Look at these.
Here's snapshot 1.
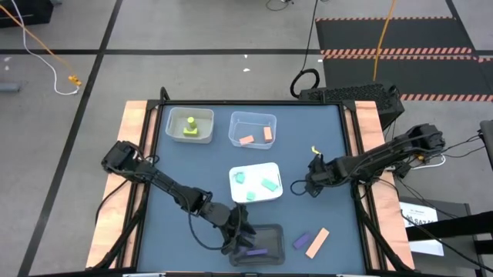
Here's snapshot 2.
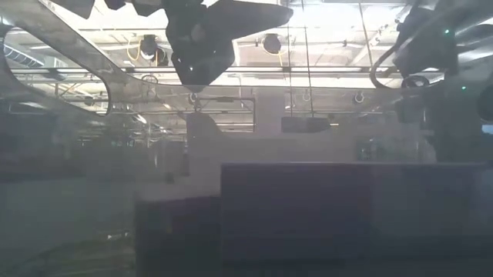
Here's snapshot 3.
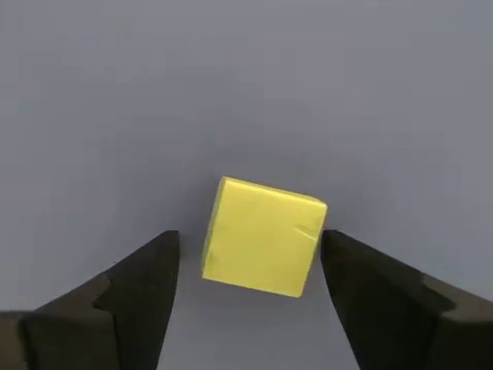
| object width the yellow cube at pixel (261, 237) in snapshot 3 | 3.0cm |
